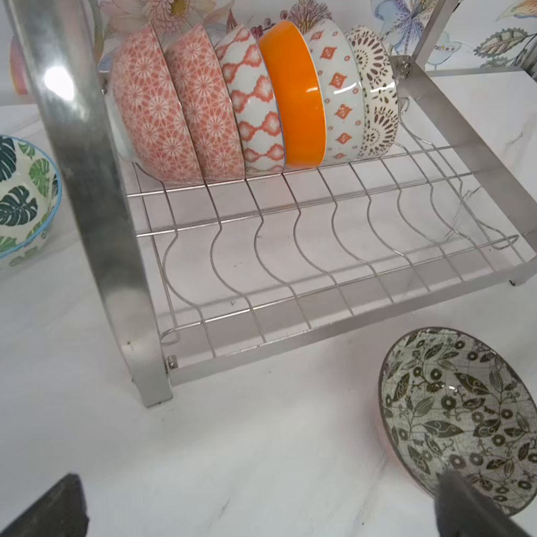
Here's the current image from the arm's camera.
Does the rack near (x=82, y=202) appear on the left or right relative to the tool tip? To line up with the rack near (x=82, y=202), the gripper must shift left.
Along the approach vector, what's the offset from the TCP to the rack near (x=82, y=202)? To be level with the rack near (x=82, y=202), the gripper must still advance 2.7 inches.
vertical distance from gripper axis to the rack near (x=82, y=202) (tool frame)? To bring the jaws onto the rack near (x=82, y=202) vertically in the wrist view, the gripper should travel 2.2 inches up.
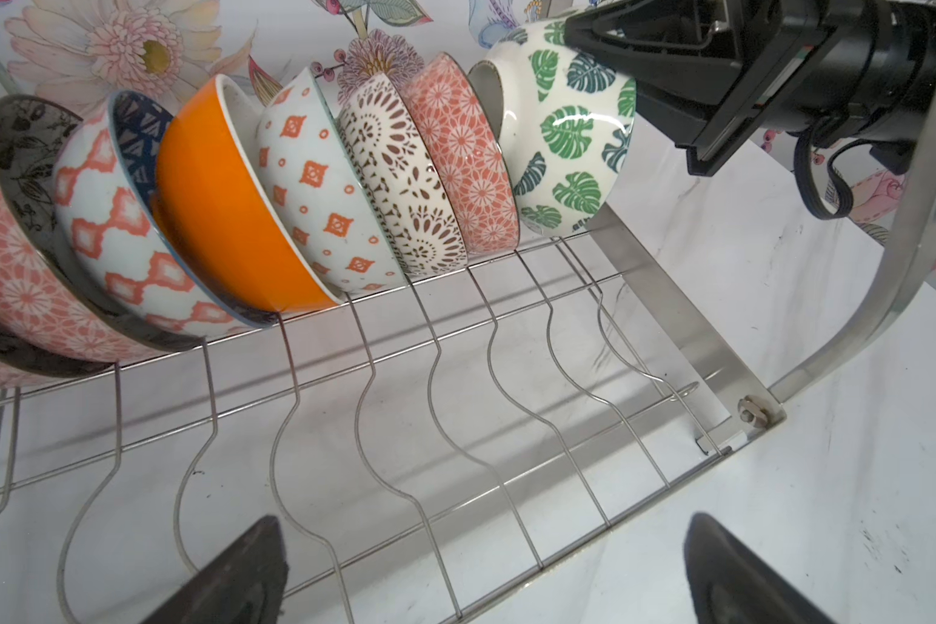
Does the green leaf bowl near (x=565, y=143) appear on the left or right relative to the tool tip? To line up with the green leaf bowl near (x=565, y=143), the gripper must shift right.
Along the approach vector, what's the offset from the TCP to the green leaf bowl near (x=565, y=143)? To be level with the green leaf bowl near (x=565, y=143), the gripper must still advance 5.7 inches.
vertical distance from gripper axis to the green leaf bowl near (x=565, y=143) (tool frame)? To bring the jaws onto the green leaf bowl near (x=565, y=143) vertically in the wrist view, the gripper should travel 2.6 inches up.
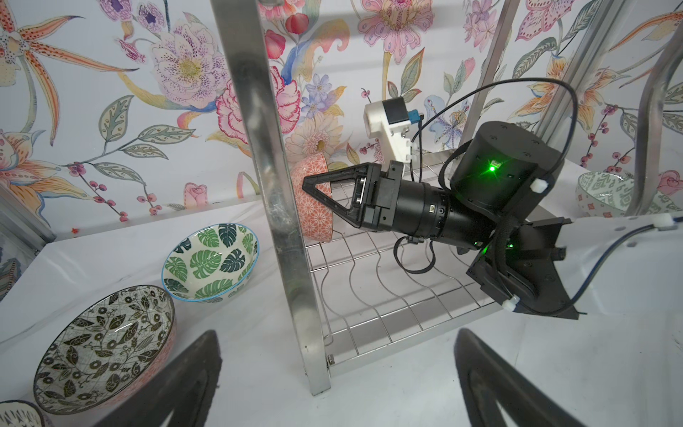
Does the leaf bowl near (x=210, y=261) appear on the left or right relative to the tool tip? To line up with the leaf bowl near (x=210, y=261), the gripper must shift left.
Along the approach vector, what's the offset from the TCP to the pink-sided bowl near (x=313, y=224)? To be level with the pink-sided bowl near (x=313, y=224), the gripper must still advance 7.4 inches.
